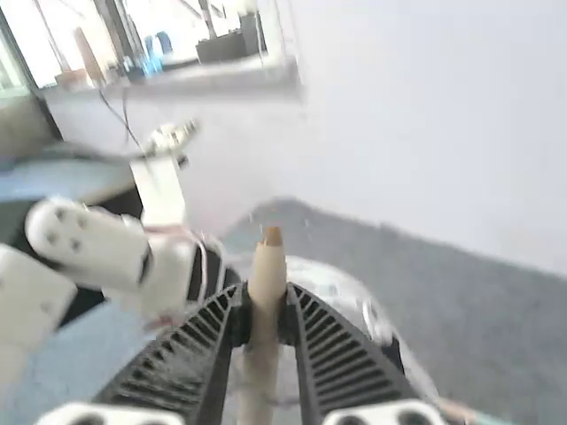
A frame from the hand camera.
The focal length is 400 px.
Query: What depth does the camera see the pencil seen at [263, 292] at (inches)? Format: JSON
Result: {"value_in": 4.8}
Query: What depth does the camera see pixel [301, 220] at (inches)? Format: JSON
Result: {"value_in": 30.6}
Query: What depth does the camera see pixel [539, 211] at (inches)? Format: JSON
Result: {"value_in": 20.8}
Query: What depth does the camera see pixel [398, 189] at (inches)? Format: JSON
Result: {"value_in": 26.1}
